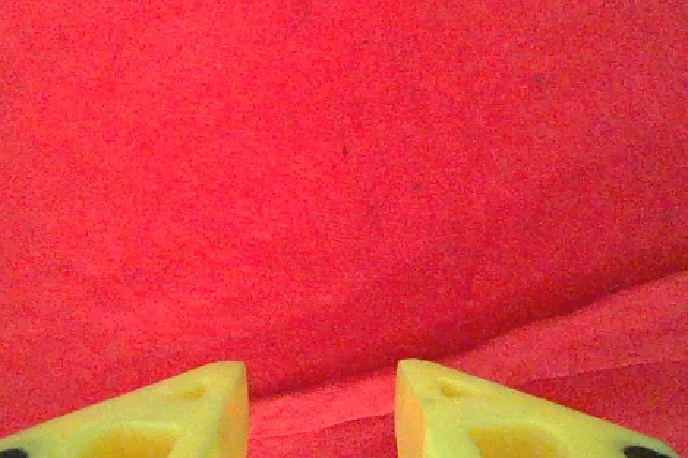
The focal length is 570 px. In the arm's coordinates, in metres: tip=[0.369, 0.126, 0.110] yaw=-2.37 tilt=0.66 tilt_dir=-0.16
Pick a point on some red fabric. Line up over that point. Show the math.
Red fabric: at (318, 104)
Going straight down, the gripper lands at: (445, 303)
Error right in the image ≈ -0.042 m
Error up in the image ≈ 0.064 m
Image right, in the arm's axes = (cos(yaw), sin(yaw)) = (cos(-2.37), sin(-2.37)) = (-0.717, -0.697)
Image up, in the arm's axes = (-sin(yaw), cos(yaw)) = (0.697, -0.717)
Move = error right × image right + error up × image up = -0.042 × (-0.717, -0.697) + 0.064 × (0.697, -0.717) = (0.075, -0.017) m
New position = tip + move = (0.369, 0.126) + (0.075, -0.017) = (0.444, 0.109) m
Distance to move = √(0.075² + (-0.017)²) = 0.077 m
Lined up already (within 0.02 m)? 0.077 ≥ 0.02, so no
